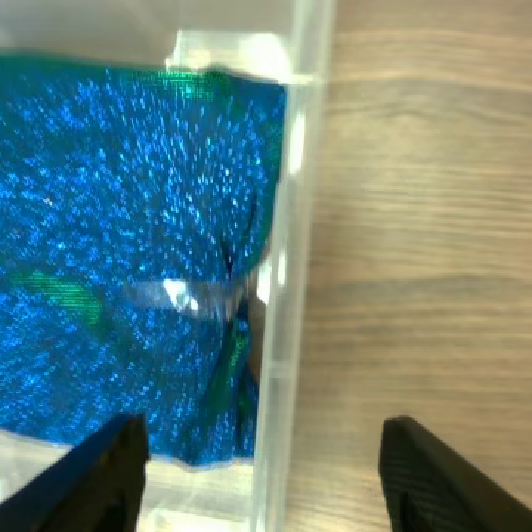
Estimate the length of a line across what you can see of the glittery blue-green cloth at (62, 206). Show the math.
Actual size ~ 19.2 cm
Opposite edges: (41, 438), (76, 61)
Size in pixels = sqrt((76 - 41)**2 + (438 - 61)**2) = 379 px
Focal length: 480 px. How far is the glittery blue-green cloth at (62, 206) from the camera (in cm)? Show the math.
Depth = focal length * actual size / size in pixels = 480 * 19.2 / 379 = 24.3 cm
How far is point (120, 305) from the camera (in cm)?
23.4
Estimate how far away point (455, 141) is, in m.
0.253
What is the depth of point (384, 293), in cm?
26.6
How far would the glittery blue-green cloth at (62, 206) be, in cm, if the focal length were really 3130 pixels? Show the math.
Depth = focal length * actual size / size in pixels = 3130 * 19.2 / 379 = 158.6 cm
